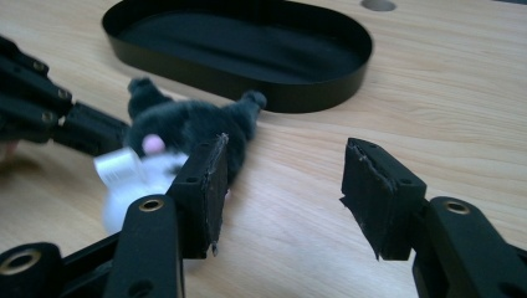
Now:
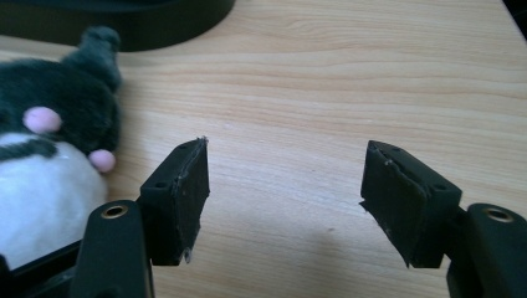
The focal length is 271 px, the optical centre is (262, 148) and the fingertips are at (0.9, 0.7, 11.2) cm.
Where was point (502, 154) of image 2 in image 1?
out of view
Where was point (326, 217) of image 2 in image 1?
out of view
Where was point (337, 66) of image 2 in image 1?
[463, 159]
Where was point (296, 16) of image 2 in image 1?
[420, 103]
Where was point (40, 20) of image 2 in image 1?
[218, 79]
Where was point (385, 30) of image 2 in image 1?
[514, 131]
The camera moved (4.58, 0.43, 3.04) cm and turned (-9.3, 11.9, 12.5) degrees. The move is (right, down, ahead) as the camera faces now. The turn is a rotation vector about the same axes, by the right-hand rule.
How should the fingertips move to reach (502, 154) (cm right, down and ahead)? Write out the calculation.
In image 1: out of view, so can't triangulate
Estimated depth: about 14.8 cm
Right of the camera = (x - centre x) * depth / focal length = (502 - 262) * 14.8 / 271 = 13.1 cm
Down from the camera = (y - centre y) * depth / focal length = (154 - 148) * 14.8 / 271 = 0.3 cm
From the fingertips = (right, down, depth) - fingertips = (13.1, 0.3, 14.8) - (0.9, 0.7, 11.2) = (12.2, -0.4, 3.6) cm
Would the fingertips close on that exact spot? no
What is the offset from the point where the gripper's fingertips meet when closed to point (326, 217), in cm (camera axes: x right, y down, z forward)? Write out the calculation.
In image 1: out of view, so can't triangulate
Estimated depth: about 12.6 cm
Right of the camera = (x - centre x) * depth / focal length = (326 - 262) * 12.6 / 271 = 3.0 cm
Down from the camera = (y - centre y) * depth / focal length = (217 - 148) * 12.6 / 271 = 3.2 cm
From the fingertips = (right, down, depth) - fingertips = (3.0, 3.2, 12.6) - (0.9, 0.7, 11.2) = (2.1, 2.5, 1.4) cm
Would the fingertips close on that exact spot? no
